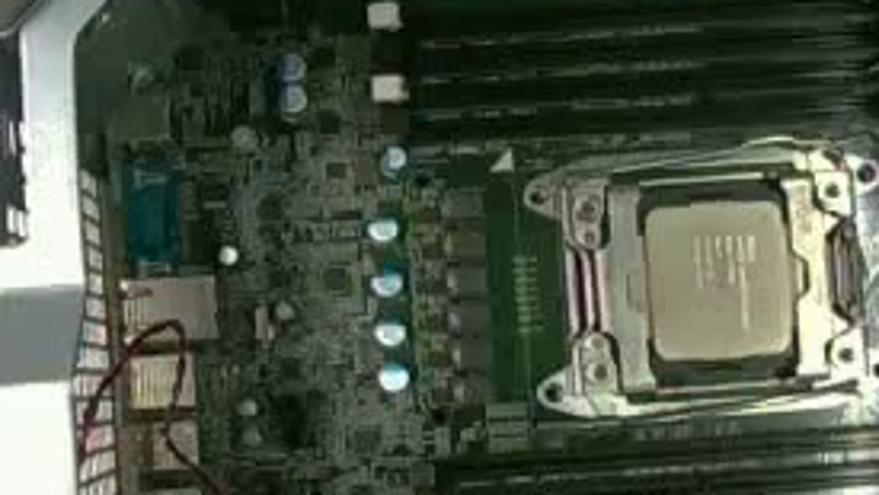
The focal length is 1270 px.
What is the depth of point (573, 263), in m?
0.355
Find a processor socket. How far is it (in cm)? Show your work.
Position in the image: (701, 282)
Edges: (566, 290), (859, 270)
Span in the image = sqrt((859 - 566)^2 + (290 - 270)^2) = 294 px
Physical span: about 8.3 cm
Distance from the camera = focal length * physical span / span in the image = 1270 * 8.3 / 294 = 35.9 cm
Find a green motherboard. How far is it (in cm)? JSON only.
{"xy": [286, 349], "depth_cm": 35.6}
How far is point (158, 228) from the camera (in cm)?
35.1
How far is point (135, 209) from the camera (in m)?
0.348
